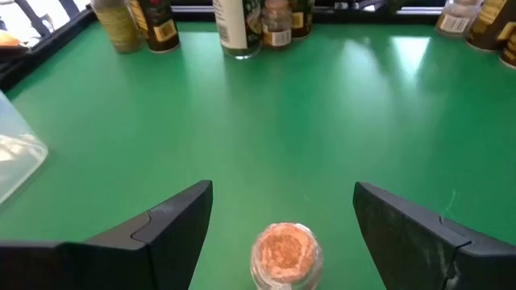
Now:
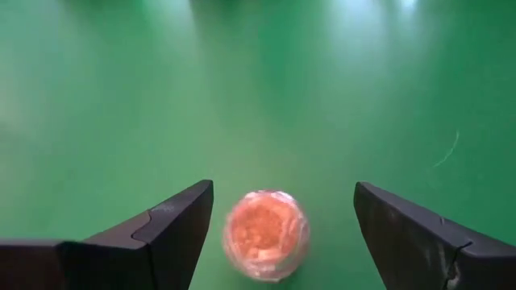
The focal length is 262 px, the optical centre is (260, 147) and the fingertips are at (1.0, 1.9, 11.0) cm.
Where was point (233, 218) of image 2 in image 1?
[260, 241]
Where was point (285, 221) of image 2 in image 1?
[304, 246]
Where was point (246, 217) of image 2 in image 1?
[271, 240]
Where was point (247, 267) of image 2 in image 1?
[270, 282]
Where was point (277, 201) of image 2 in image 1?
[297, 229]
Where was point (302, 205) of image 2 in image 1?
[317, 237]
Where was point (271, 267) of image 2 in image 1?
[291, 284]
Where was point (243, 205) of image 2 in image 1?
[269, 231]
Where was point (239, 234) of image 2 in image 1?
[265, 255]
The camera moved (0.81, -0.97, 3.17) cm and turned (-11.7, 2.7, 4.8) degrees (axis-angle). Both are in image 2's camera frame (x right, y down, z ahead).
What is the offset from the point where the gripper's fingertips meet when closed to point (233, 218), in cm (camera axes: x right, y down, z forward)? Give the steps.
In image 1: (260, 241)
Lens distortion: small
With the camera's turn undone = (260, 241) rotated by (11.7, -2.7, -4.8) degrees = (253, 184)
Shift in y = 184 - 218 = -34 px
Pixels from centre = 184 - 147 = 37 px
Depth = (focal length * move down - pixels from centre * move ahead) / shift = (262 * (-0.97) - 37 * 3.17) / (-34) = (-254.14 - 117.29) / (-34) = -371.43 / (-34) = 10.9 cm
Right of the camera = (x - centre x) * depth / focal length = (233 - 260) * 10.9 / 262 = -1.1 cm
Down from the camera = (y - centre y) * depth / focal length = (218 - 147) * 10.9 / 262 = 3.0 cm
Offset = (right, down, depth) - fingertips = (-1.1, 3.0, 10.9) - (1.0, 1.9, 11.0) = (-2.1, 1.1, -0.1) cm
Between the fingers? maybe
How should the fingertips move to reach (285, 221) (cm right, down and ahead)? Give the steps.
In image 1: (304, 246)
Lens distortion: small
With the camera's turn undone = (304, 246) rotated by (11.7, -2.7, -4.8) degrees = (295, 185)
Shift in y = 185 - 221 = -36 px
Pixels from centre = 185 - 147 = 38 px
Depth = (focal length * move down - pixels from centre * move ahead) / shift = (262 * (-0.97) - 38 * 3.17) / (-36) = (-254.14 - 120.46) / (-36) = -374.6 / (-36) = 10.4 cm
Right of the camera = (x - centre x) * depth / focal length = (285 - 260) * 10.4 / 262 = 1.0 cm
Down from the camera = (y - centre y) * depth / focal length = (221 - 147) * 10.4 / 262 = 2.9 cm
Offset = (right, down, depth) - fingertips = (1.0, 2.9, 10.4) - (1.0, 1.9, 11.0) = (0.0, 1.0, -0.6) cm
Between the fingers? yes
